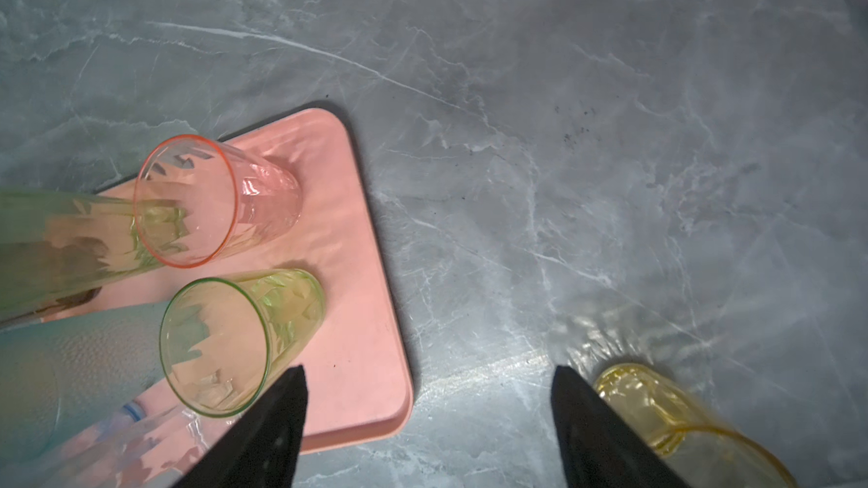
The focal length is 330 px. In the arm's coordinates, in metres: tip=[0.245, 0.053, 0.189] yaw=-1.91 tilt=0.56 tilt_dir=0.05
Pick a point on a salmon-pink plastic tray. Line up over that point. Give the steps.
Salmon-pink plastic tray: pixel (354, 361)
Going straight down, the gripper lands at: (471, 276)
Gap right in the picture ≈ -0.102 m
Gap up in the picture ≈ -0.073 m
Picture right, in the arm's axes = (cos(yaw), sin(yaw)) = (cos(-1.91), sin(-1.91)) = (-0.333, -0.943)
Picture up, in the arm's axes = (-sin(yaw), cos(yaw)) = (0.943, -0.333)
Move = gap right × picture right + gap up × picture up = -0.102 × (-0.333, -0.943) + (-0.073) × (0.943, -0.333) = (-0.035, 0.120) m
Goal = tip + move = (0.245, 0.053) + (-0.035, 0.120) = (0.210, 0.173) m
Distance to move = √((-0.035)² + 0.120²) = 0.125 m
Lined up before the move (within 0.02 m)? 0.125 ≥ 0.02, so no
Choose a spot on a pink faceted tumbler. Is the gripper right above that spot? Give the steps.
Pink faceted tumbler: pixel (250, 184)
Going straight down, the gripper lands at: (471, 276)
Gap right in the picture ≈ -0.144 m
Gap up in the picture ≈ 0.067 m
Picture right, in the arm's axes = (cos(yaw), sin(yaw)) = (cos(-1.91), sin(-1.91)) = (-0.333, -0.943)
Picture up, in the arm's axes = (-sin(yaw), cos(yaw)) = (0.943, -0.333)
Move = gap right × picture right + gap up × picture up = -0.144 × (-0.333, -0.943) + 0.067 × (0.943, -0.333) = (0.111, 0.113) m
Goal = tip + move = (0.245, 0.053) + (0.111, 0.113) = (0.356, 0.166) m
Distance to move = √(0.111² + 0.113²) = 0.158 m
Lined up (within 0.02 m)? 0.158 ≥ 0.02, so no
